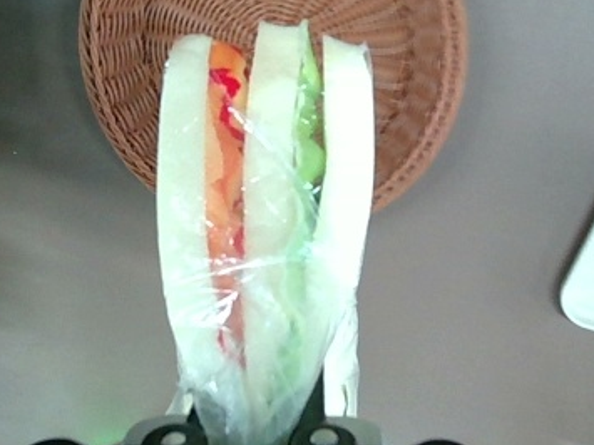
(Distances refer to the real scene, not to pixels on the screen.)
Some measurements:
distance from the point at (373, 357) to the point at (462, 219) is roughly 6.6 inches
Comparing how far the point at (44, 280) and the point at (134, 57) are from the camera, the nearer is the point at (134, 57).
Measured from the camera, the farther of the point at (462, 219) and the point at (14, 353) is the point at (14, 353).
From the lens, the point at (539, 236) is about 22.8 inches away.
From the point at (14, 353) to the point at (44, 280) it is 4.0 inches.
